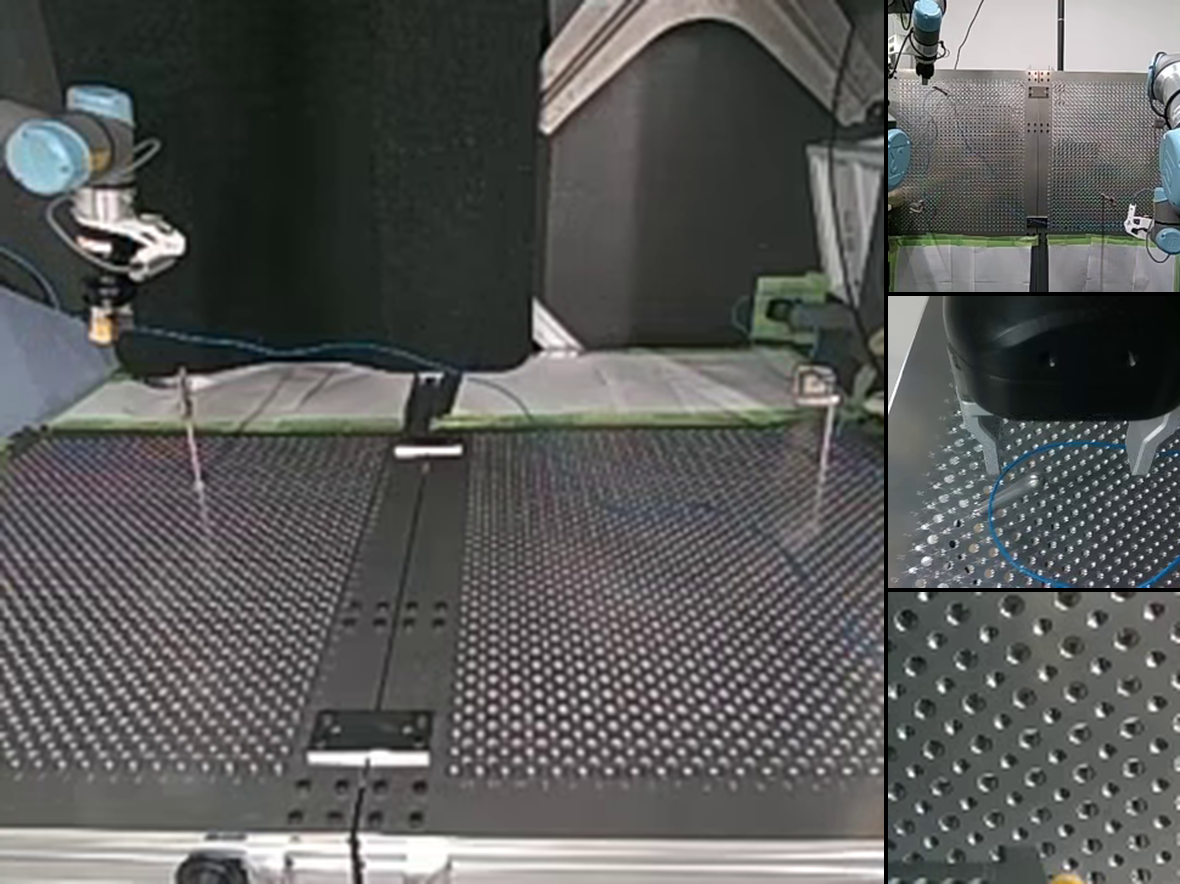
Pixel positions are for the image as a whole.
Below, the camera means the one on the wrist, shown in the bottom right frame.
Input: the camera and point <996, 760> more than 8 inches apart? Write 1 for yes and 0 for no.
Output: 1
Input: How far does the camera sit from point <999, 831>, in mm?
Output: 397 millimeters
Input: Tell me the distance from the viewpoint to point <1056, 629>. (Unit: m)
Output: 0.342 meters
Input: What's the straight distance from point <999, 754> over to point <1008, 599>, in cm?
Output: 6.8 centimeters
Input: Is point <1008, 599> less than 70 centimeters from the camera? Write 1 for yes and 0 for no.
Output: 1
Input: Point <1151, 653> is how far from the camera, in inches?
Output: 13.9 inches
